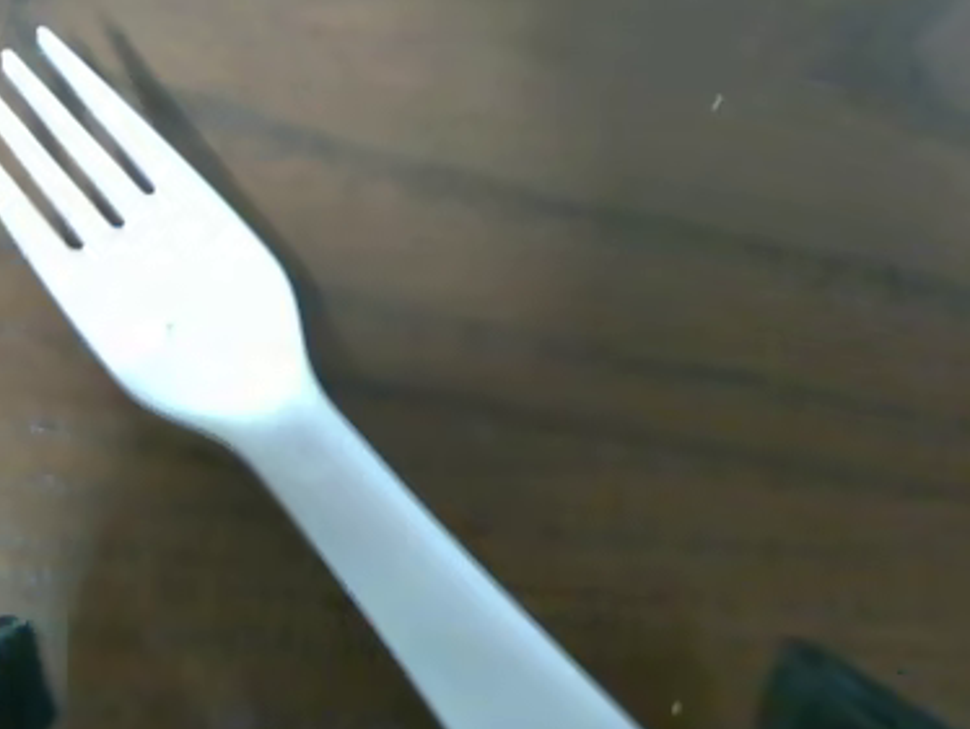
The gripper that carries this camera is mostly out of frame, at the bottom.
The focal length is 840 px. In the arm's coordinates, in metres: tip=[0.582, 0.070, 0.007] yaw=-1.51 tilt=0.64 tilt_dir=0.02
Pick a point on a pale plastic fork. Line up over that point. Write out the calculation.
Pale plastic fork: pixel (172, 286)
Spot straight below the gripper: (387, 684)
Gap right in the image ≈ -0.029 m
Gap up in the image ≈ 0.051 m
Image right, in the arm's axes = (cos(yaw), sin(yaw)) = (cos(-1.51), sin(-1.51)) = (0.061, -0.998)
Image up, in the arm's axes = (-sin(yaw), cos(yaw)) = (0.998, 0.061)
Move = gap right · image right + gap up · image up = -0.029 · (0.061, -0.998) + 0.051 · (0.998, 0.061) = (0.049, 0.032) m
New position = tip + move = (0.582, 0.070) + (0.049, 0.032) = (0.631, 0.102) m
Length of the move = √(0.049² + 0.032²) = 0.059 m
Lined up to begin with (within 0.02 m)? 0.059 ≥ 0.02, so no
